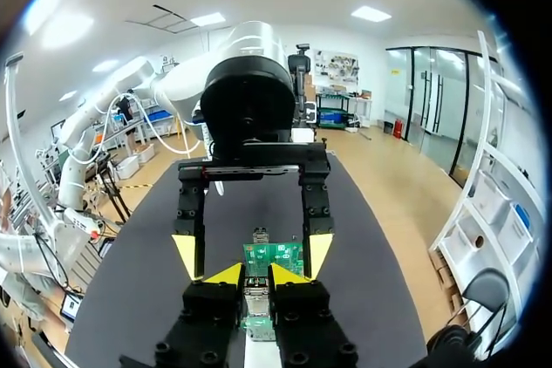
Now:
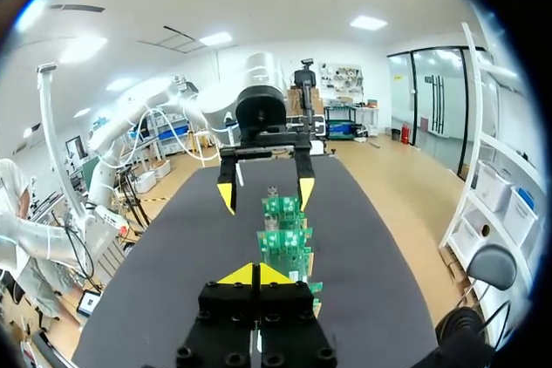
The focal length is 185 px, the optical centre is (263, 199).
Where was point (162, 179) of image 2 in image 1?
[146, 163]
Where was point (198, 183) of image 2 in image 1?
[174, 180]
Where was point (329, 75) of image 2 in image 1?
[323, 62]
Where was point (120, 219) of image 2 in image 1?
[91, 222]
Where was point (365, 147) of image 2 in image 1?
[356, 138]
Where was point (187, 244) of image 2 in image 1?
[156, 266]
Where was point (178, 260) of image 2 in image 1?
[147, 287]
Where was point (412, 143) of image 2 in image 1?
[404, 138]
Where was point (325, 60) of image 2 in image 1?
[321, 47]
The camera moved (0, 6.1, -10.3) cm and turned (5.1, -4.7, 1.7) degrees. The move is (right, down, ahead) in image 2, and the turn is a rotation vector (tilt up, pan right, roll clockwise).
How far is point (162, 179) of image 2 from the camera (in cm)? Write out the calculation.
Match in image 1: (146, 163)
Lens distortion: too large to triangulate
Depth ≈ 308.2 cm
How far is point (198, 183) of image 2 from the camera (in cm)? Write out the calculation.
Match in image 1: (174, 180)
Lens distortion: too large to triangulate
Depth ≈ 73.2 cm
